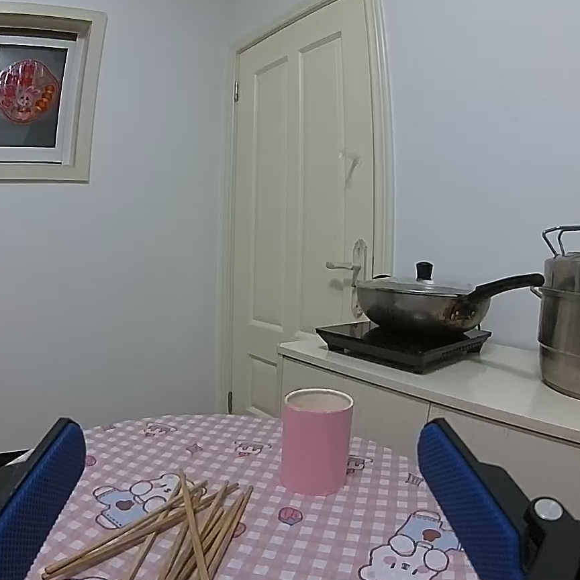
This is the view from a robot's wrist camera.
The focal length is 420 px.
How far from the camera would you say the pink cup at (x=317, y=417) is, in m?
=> roughly 0.422 m
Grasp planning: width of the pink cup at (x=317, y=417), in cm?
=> roughly 7.5 cm
